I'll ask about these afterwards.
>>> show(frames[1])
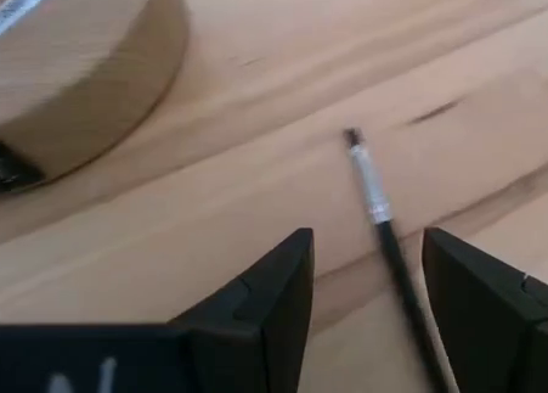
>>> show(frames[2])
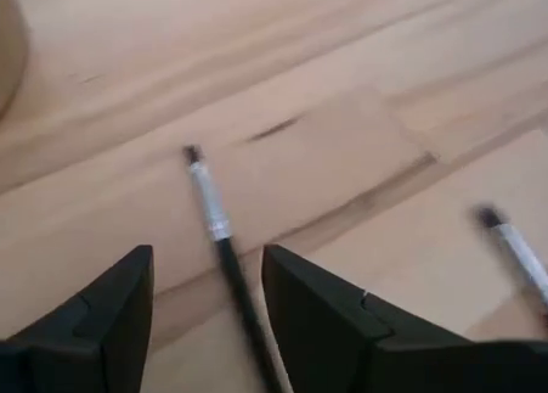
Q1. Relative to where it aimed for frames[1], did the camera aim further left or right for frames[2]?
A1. right

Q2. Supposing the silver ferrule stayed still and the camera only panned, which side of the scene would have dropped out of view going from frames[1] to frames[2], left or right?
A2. left

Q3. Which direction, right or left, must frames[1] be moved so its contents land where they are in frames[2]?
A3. left

